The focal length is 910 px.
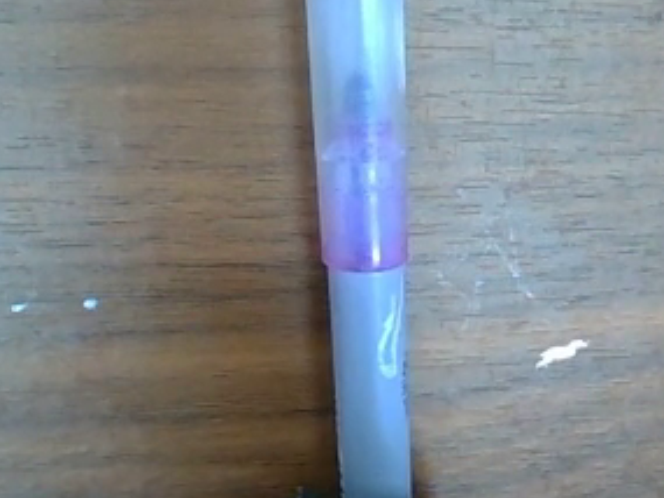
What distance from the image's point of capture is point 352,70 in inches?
4.71

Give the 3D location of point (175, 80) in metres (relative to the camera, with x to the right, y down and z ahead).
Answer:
(-0.021, -0.022, 0.128)

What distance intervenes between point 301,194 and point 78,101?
1.26 inches

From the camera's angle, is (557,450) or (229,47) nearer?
(229,47)

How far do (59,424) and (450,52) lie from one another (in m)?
0.08

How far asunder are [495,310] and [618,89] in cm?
3.8

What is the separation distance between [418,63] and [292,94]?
1.8 centimetres

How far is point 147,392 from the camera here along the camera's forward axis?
0.14 meters

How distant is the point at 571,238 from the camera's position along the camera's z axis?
140mm

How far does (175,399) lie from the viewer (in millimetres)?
139

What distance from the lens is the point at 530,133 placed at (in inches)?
5.33

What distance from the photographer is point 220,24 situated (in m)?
0.13

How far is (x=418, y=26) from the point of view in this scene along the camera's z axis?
130 millimetres

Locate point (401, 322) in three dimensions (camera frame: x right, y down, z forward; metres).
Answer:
(0.010, 0.011, 0.133)

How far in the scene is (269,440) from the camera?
14.3 centimetres

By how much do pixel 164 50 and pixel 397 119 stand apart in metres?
0.03

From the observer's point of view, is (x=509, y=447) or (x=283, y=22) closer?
(x=283, y=22)

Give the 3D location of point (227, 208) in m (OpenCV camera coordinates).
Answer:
(-0.015, -0.005, 0.133)

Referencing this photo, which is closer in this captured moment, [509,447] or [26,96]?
[26,96]

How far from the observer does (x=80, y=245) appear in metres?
0.13
